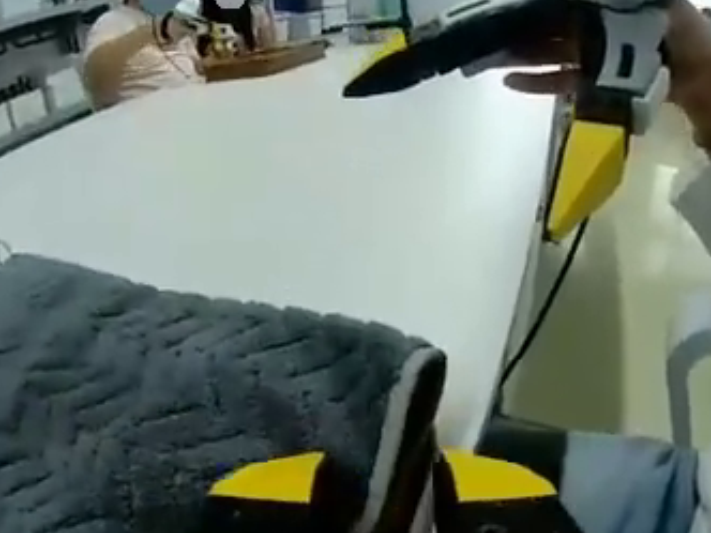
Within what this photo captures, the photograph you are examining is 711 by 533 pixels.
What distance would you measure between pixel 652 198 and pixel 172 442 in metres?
2.65

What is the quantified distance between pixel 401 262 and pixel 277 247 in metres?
0.09

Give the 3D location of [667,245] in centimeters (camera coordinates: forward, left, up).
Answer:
(169.7, -141.1, 9.1)

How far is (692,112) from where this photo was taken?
0.673 ft

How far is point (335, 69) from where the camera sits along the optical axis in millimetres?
1096

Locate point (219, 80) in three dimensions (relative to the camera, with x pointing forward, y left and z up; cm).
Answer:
(123.0, 41.3, 55.3)

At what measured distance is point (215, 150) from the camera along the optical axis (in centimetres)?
52.5

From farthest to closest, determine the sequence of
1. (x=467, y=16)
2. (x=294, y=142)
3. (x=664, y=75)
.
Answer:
(x=294, y=142), (x=467, y=16), (x=664, y=75)

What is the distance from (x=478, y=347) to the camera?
0.661ft

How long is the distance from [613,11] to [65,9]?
8.669 feet

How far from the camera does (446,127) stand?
0.52 m

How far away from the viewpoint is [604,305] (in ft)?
4.65

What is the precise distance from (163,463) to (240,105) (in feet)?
2.51

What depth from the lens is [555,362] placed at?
4.033 ft

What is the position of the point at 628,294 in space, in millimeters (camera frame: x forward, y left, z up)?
(1447, -1004, -108)

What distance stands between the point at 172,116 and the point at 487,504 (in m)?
0.88

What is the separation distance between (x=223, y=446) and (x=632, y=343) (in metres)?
1.45

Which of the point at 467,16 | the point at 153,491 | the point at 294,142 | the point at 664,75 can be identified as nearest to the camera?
the point at 153,491

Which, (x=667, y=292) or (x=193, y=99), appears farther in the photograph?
(x=667, y=292)

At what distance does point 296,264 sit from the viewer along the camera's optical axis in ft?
0.92

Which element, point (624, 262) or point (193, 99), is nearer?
point (193, 99)

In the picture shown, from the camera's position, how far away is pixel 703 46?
169 millimetres
